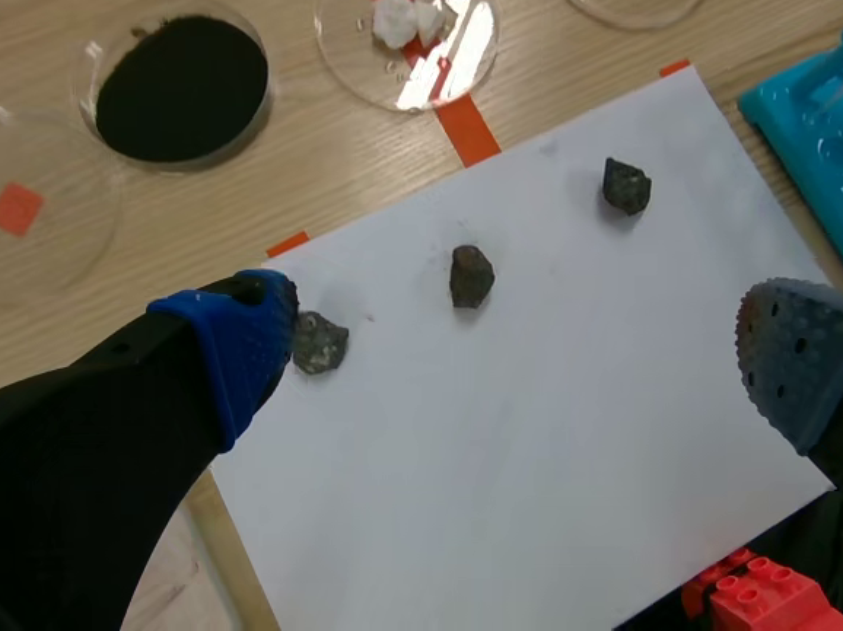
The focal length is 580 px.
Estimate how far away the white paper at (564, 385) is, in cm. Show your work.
Actual size ≈ 29.1 cm
Endpoints: (240, 536), (817, 268)
Size in pixels = √((817 − 240)² + (536 − 268)²) = 636 px
Depth = focal length × actual size / size in pixels = 580 × 29.1 / 636 = 26.5 cm
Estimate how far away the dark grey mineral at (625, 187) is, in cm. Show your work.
Actual size ≈ 2.4 cm
Endpoints: (603, 180), (650, 197)
Size in pixels = √((650 − 603)² + (197 − 180)²) = 50 px
Depth = focal length × actual size / size in pixels = 580 × 2.4 / 50 = 27.8 cm
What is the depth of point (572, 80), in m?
0.290
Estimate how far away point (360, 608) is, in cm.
23.2
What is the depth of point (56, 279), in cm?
24.9
